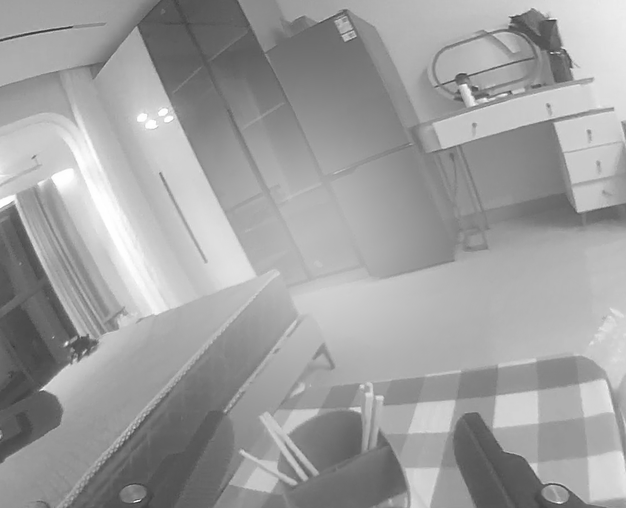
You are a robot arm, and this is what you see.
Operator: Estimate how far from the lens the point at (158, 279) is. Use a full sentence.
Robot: Seen from the camera, the point at (158, 279) lies at a depth of 2.679 metres.
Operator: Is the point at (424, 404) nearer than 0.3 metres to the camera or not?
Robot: No
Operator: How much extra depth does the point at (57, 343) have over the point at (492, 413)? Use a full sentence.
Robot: From the viewpoint, the point at (57, 343) is farther than the point at (492, 413) by approximately 3.066 metres.
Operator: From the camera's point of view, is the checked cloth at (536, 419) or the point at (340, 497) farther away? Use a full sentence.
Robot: Comparing how far the point at (340, 497) and the checked cloth at (536, 419) are from the camera, the farther is the checked cloth at (536, 419).
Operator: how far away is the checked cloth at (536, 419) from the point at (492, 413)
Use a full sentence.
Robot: Measured point to point, the point at (492, 413) and the checked cloth at (536, 419) are 0.065 metres apart.
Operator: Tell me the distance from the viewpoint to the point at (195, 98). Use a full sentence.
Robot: In camera coordinates, the point at (195, 98) has a depth of 2.171 metres.
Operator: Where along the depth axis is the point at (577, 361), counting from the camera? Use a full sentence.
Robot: The camera sees the point at (577, 361) at a depth of 0.428 metres.
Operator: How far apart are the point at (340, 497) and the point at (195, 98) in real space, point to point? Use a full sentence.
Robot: The straight-line distance between the point at (340, 497) and the point at (195, 98) is 2.381 metres.
